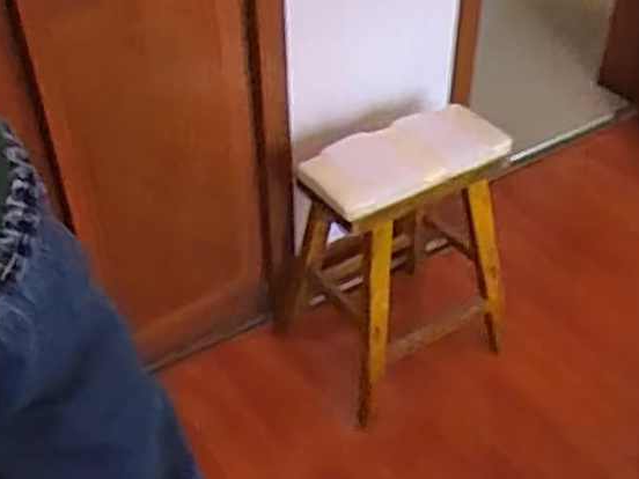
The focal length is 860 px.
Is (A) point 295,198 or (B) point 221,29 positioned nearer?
(B) point 221,29

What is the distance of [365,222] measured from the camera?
4.663 feet

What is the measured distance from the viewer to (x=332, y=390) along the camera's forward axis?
1795mm

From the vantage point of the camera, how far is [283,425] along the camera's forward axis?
1.730 metres

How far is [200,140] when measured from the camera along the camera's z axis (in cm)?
152.4

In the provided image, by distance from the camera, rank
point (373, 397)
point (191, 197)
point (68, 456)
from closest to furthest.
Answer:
point (68, 456) < point (191, 197) < point (373, 397)

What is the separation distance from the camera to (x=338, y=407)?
1764 mm

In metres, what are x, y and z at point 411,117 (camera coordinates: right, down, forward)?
(0.174, -0.231, 1.635)

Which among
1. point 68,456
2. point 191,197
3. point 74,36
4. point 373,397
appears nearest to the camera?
point 68,456

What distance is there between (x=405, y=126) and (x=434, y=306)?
71.0 cm

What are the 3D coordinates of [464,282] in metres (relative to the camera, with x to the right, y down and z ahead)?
(0.360, 0.108, 2.144)

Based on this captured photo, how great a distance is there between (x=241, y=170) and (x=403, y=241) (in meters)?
0.487

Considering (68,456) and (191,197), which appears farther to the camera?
(191,197)

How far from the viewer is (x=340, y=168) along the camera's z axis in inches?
60.51

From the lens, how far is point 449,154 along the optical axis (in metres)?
1.570

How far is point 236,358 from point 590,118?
1.348 metres

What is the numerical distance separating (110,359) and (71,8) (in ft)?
3.124

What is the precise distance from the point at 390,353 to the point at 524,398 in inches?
12.70

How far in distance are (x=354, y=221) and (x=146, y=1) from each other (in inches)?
19.08

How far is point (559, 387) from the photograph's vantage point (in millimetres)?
1797

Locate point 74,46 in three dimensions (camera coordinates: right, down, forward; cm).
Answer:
(-37.0, -29.2, 128.5)

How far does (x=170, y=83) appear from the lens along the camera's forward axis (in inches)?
56.24

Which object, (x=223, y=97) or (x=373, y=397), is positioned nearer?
(x=223, y=97)
